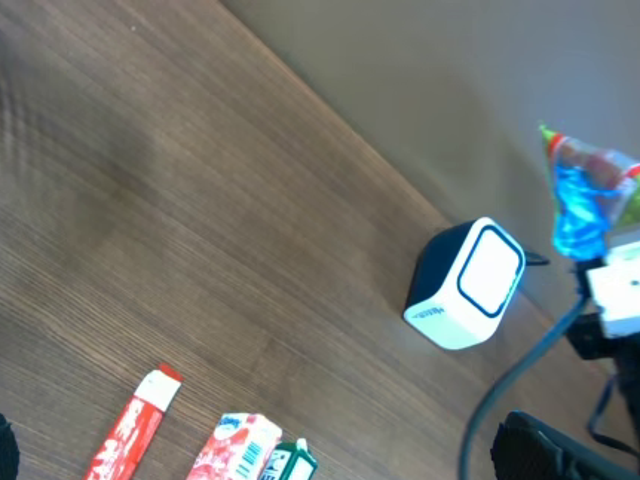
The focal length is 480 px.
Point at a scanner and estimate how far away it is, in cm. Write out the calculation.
Location: (468, 283)
Opposite edges: (435, 343), (491, 220)
Apparent size = √((491 - 435)² + (343 - 220)²) = 135 px
Physical size ≈ 14.4 cm
Distance from the camera = focal length × physical size / apparent size = 480 × 14.4 / 135 = 51.2 cm
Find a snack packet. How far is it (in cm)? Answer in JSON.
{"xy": [614, 170], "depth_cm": 34.9}
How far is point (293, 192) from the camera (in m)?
0.489
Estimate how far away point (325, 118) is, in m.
0.545
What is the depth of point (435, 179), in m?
0.581
